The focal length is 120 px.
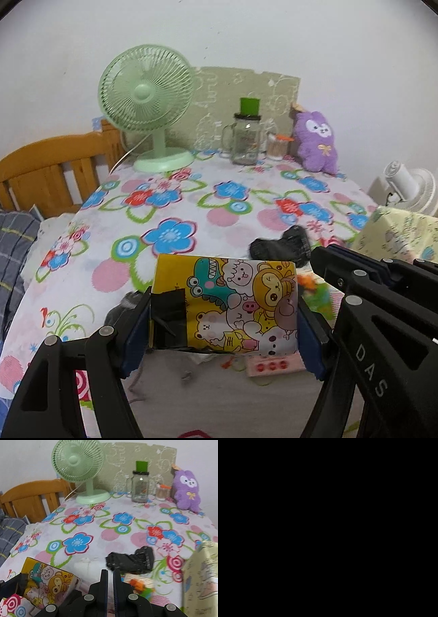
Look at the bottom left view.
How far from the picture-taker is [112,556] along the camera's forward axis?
0.696 feet

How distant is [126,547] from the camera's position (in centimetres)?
29.8

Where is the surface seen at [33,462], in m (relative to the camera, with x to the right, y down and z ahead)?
(-0.510, -0.474, 0.627)

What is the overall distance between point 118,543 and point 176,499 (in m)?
0.379

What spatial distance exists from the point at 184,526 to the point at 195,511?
17.4cm

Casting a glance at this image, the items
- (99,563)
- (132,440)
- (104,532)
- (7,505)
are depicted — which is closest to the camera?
(99,563)

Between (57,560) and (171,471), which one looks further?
(171,471)

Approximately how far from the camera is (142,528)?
0.359 meters

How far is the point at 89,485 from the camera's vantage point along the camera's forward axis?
550 millimetres

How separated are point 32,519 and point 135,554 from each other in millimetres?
966

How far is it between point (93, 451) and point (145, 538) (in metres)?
0.350

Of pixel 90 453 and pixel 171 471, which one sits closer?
pixel 90 453

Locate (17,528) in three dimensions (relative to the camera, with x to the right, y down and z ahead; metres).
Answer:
(-0.702, -0.026, 0.740)

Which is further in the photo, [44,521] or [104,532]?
[44,521]

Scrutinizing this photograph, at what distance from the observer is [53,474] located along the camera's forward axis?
2.191 ft

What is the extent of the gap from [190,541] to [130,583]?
235 millimetres

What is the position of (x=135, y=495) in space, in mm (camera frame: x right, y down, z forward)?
(116, -143, 509)

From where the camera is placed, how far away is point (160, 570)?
0.762ft

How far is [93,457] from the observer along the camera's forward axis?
39.2 centimetres

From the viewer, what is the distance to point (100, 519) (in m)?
0.420

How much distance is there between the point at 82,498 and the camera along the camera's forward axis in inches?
21.63

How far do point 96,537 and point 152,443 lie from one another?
0.534 metres

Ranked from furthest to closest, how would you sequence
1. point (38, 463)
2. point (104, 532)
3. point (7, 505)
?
point (7, 505), point (38, 463), point (104, 532)
